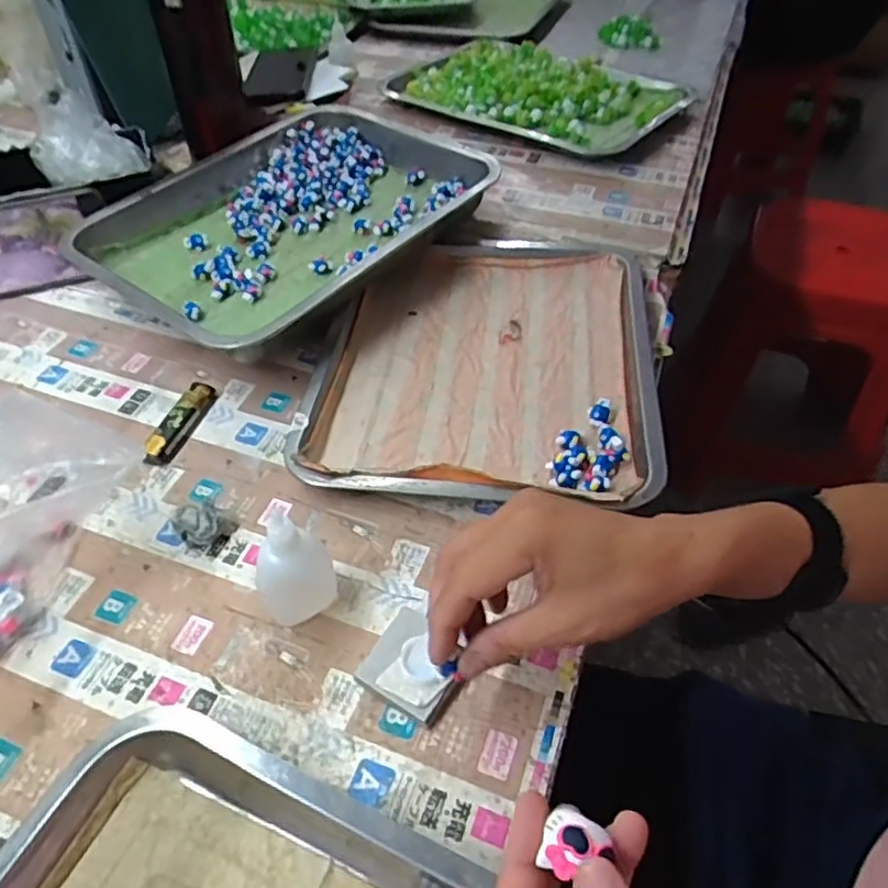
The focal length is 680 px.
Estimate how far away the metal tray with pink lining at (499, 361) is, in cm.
55.7
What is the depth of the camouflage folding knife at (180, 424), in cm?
51.7
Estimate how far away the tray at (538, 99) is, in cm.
83.6
